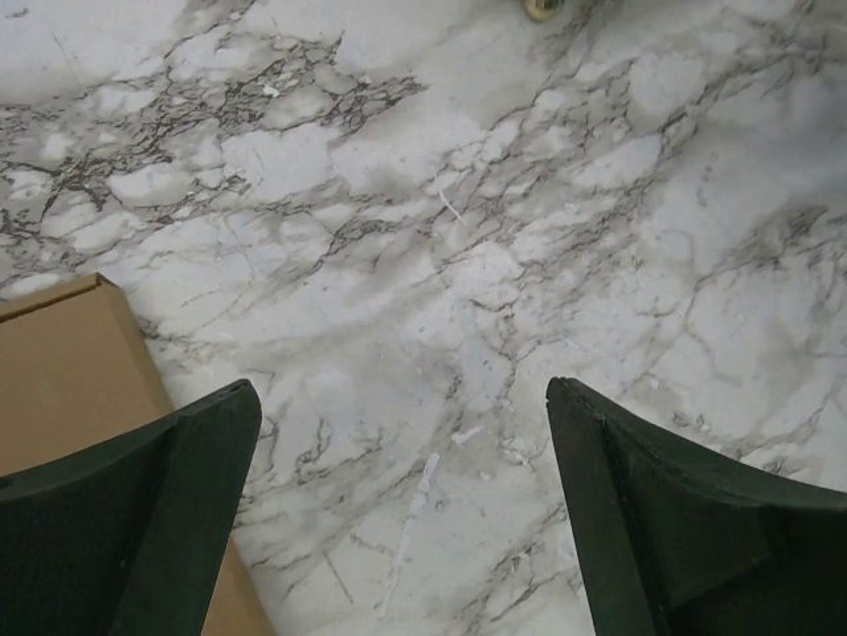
Measured left/right from the fingertips, the box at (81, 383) sits 0.144 m left.
The distance between the camera and the box comes out to 0.225 m.
